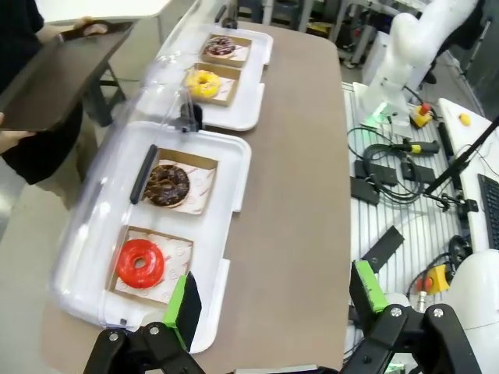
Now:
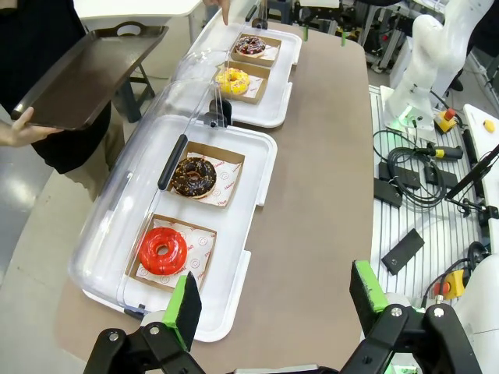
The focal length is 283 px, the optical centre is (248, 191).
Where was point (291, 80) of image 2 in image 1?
[263, 81]
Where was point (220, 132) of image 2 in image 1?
[192, 138]
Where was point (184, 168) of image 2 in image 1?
[156, 177]
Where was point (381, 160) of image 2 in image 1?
[357, 158]
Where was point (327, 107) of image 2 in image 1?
[300, 107]
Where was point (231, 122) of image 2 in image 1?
[202, 127]
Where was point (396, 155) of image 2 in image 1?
[372, 152]
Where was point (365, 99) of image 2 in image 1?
[338, 97]
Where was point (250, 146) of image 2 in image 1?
[223, 150]
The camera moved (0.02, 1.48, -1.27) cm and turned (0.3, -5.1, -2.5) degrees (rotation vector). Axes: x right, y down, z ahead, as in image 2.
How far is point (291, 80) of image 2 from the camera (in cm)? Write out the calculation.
In image 1: (263, 81)
Lens distortion: too large to triangulate
Depth ≈ 77.9 cm
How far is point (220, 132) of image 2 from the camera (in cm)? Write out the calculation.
In image 1: (192, 138)
Lens distortion: small
Without the rotation = (192, 138) rotated by (-0.3, 5.1, 2.5) degrees = (220, 138)
Parallax in y = 138 − 132 = 6 px, too small to triangulate
Depth ≈ 64.6 cm
